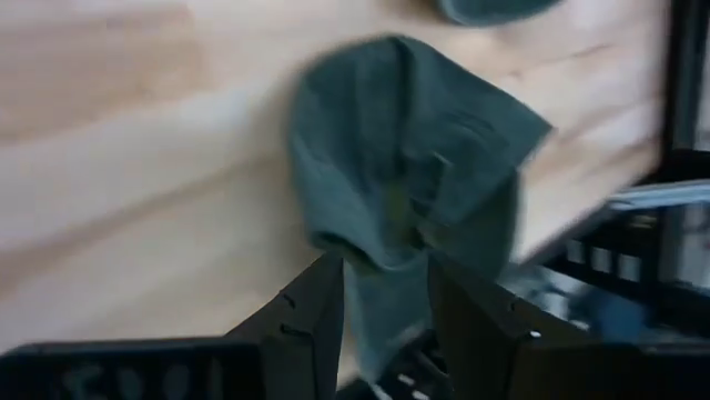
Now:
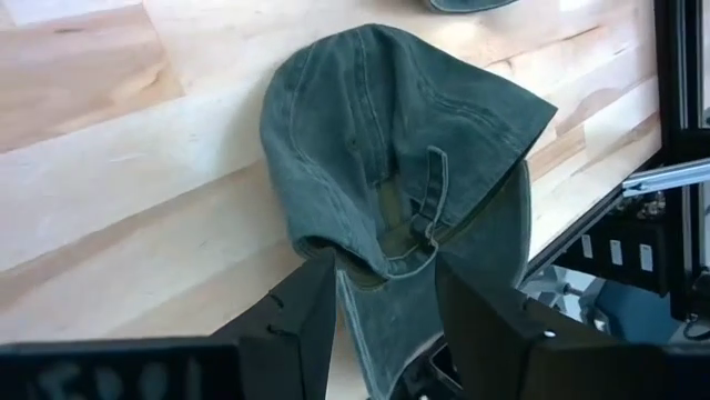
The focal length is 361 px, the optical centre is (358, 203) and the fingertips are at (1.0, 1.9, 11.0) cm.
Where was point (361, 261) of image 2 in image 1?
[363, 254]
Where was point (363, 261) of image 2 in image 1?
[365, 254]
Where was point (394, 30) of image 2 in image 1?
[413, 42]
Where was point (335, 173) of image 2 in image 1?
[347, 173]
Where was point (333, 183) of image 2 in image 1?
[345, 184]
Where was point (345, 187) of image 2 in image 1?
[356, 187]
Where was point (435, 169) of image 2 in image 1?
[437, 174]
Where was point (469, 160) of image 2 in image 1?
[469, 169]
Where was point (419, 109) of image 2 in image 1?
[429, 118]
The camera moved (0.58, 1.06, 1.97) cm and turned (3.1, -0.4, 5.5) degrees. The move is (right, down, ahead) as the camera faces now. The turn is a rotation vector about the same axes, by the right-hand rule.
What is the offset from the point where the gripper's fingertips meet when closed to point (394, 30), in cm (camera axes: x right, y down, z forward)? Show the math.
Same point in image 1: (413, 42)
Lens distortion: small
Without the rotation = (413, 42) rotated by (-3.1, 0.4, -5.5) degrees = (400, 60)
Parallax in y = 60 − 30 = 30 px
Pixels from centre = 60 − 203 = -143 px
Depth = (focal length × move down − pixels from centre × move ahead) / parallax = (361 × 1.06 − (-143) × 1.97) / 30 = (382.66 − (-281.71)) / 30 = 664.37 / 30 = 22.1 cm
Right of the camera = (x − centre x) × depth / focal length = (394 − 358) × 22.1 / 361 = 2.2 cm
Down from the camera = (y − centre y) × depth / focal length = (30 − 203) × 22.1 / 361 = -10.6 cm
Offset = (right, down, depth) − fingertips = (2.2, -10.6, 22.1) − (1.0, 1.9, 11.0) = (1.2, -12.5, 11.1) cm
If I closed now, would that point be between the fingertips? no
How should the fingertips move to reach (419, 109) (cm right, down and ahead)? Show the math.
Same point in image 1: (429, 118)
Lens distortion: small
Without the rotation = (429, 118) rotated by (-3.1, 0.4, -5.5) degrees = (423, 132)
Parallax in y = 132 − 109 = 23 px
Pixels from centre = 132 − 203 = -71 px
Depth = (focal length × move down − pixels from centre × move ahead) / parallax = (361 × 1.06 − (-71) × 1.97) / 23 = (382.66 − (-139.87)) / 23 = 522.53 / 23 = 22.7 cm
Right of the camera = (x − centre x) × depth / focal length = (419 − 358) × 22.7 / 361 = 3.8 cm
Down from the camera = (y − centre y) × depth / focal length = (109 − 203) × 22.7 / 361 = -5.9 cm
Offset = (right, down, depth) − fingertips = (3.8, -5.9, 22.7) − (1.0, 1.9, 11.0) = (2.8, -7.8, 11.7) cm
If I closed now, would that point be between the fingertips? no
